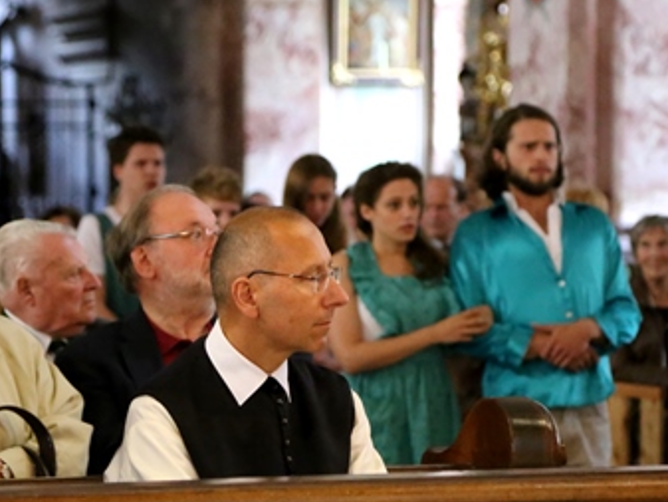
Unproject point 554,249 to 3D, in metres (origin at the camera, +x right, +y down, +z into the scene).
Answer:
(0.70, -0.01, 9.54)

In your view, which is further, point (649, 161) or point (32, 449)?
point (649, 161)

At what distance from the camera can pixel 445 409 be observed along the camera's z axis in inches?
376

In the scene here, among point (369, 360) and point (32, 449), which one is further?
point (369, 360)

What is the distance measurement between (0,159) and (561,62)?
1546 centimetres

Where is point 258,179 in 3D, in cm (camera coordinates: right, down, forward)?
(-63, -60, 2512)

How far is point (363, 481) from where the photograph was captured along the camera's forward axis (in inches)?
185

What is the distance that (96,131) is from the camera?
104 ft

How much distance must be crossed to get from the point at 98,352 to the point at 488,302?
249 cm

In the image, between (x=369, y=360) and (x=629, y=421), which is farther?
(x=629, y=421)

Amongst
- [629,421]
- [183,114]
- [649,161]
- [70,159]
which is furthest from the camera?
[70,159]

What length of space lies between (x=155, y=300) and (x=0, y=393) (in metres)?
0.64

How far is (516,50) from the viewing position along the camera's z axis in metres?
18.5

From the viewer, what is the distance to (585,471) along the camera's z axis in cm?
489

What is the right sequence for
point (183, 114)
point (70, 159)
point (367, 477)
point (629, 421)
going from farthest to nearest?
point (70, 159) → point (183, 114) → point (629, 421) → point (367, 477)

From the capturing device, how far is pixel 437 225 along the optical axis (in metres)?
13.4

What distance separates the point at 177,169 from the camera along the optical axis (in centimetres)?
2688

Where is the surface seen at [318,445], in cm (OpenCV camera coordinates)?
(-3, 37, 567)

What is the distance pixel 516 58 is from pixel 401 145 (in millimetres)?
7026

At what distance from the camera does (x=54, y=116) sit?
3313 centimetres

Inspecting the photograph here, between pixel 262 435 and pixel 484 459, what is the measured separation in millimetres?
441

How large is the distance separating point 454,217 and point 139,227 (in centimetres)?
720

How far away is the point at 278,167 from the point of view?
25140 mm
